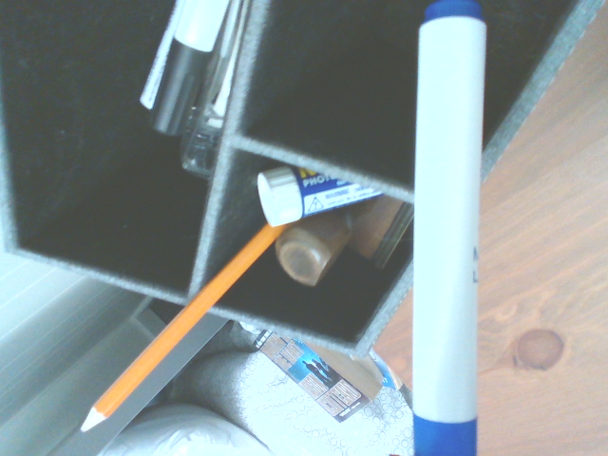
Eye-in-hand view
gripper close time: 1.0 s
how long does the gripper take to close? The gripper close time is 1.0 s.
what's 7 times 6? 7 times 6 is 42.
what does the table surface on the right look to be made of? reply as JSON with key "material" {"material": "wood"}
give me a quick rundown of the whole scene A dark organizer with grey edges and several compartments holds pens, a glue stick and some brown items, with an orange pencil sticking out. A white marker with blue ends is in the foreground on the right. Behind are a wooden surface, some pale items and a printed package.
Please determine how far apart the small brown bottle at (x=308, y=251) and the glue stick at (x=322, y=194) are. About 24 mm
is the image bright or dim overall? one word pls Bright
